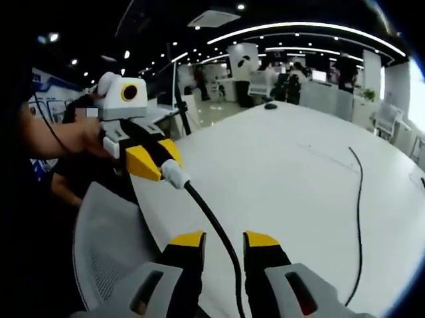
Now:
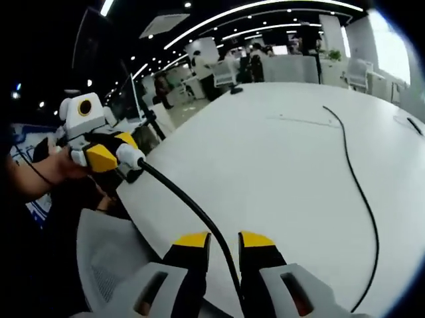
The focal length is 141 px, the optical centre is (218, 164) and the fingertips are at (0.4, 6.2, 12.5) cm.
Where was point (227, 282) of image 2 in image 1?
[218, 282]
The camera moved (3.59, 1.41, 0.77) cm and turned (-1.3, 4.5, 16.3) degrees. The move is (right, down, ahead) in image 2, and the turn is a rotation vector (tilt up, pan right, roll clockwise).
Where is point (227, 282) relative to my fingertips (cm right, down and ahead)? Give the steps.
In image 1: (218, 282)
Lens distortion: too large to triangulate
Depth: about 17.5 cm
Right of the camera: about 1.5 cm
Down from the camera: about 19.9 cm
Offset = (right, down, depth) - fingertips = (1.5, 19.9, 17.5) - (0.4, 6.2, 12.5) = (1.1, 13.7, 5.0) cm
Between the fingers? no
